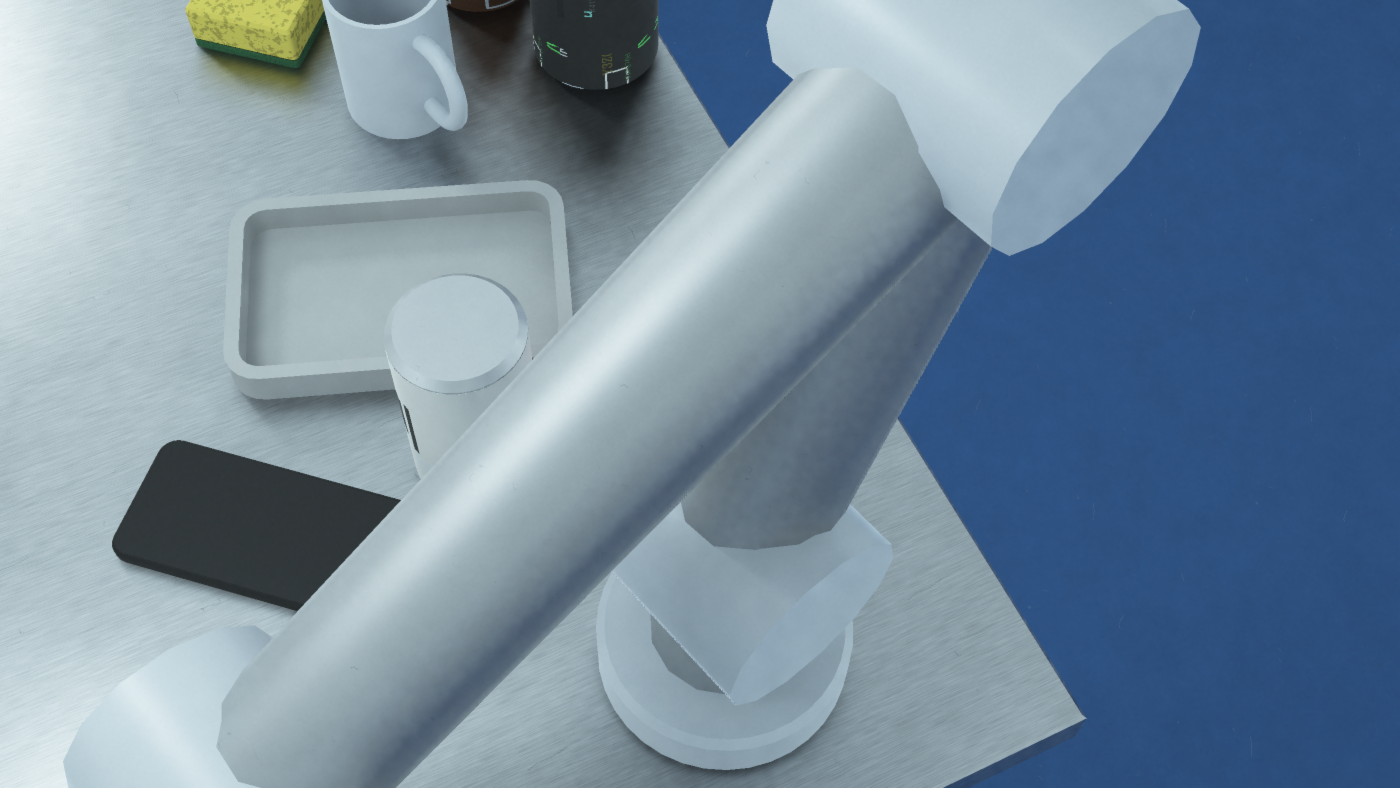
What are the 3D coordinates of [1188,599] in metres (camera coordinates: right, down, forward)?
(0.550, 0.231, 1.839)

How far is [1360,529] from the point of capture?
1.89 metres

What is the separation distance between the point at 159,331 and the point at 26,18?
0.26 meters

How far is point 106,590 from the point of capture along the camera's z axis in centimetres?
80.9

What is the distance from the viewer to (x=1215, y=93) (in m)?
2.23

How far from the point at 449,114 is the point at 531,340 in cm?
14.7

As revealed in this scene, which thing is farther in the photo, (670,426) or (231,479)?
(231,479)

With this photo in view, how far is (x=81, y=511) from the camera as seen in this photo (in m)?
0.83

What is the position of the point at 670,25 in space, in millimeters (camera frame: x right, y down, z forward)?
(-41, -512, 2273)

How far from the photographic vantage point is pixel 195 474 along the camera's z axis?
83.4cm

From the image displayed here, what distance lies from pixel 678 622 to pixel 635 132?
39.2cm

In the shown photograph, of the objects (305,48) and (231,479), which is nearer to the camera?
(231,479)

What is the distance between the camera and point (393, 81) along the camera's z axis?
91.9 centimetres

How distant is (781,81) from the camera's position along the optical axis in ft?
7.30

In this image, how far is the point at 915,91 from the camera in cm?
49.2

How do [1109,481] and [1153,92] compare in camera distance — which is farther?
[1109,481]

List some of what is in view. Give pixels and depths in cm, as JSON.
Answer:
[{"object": "can", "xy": [452, 357], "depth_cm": 74.0}, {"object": "phone", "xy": [244, 524], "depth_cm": 82.0}]

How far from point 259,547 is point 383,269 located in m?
0.18
